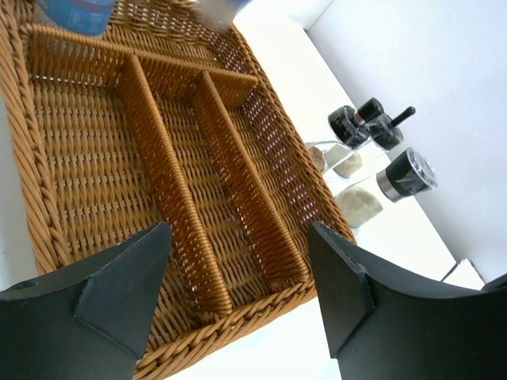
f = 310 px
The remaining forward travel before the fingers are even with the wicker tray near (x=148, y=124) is fourteen centimetres.
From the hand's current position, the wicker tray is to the left.
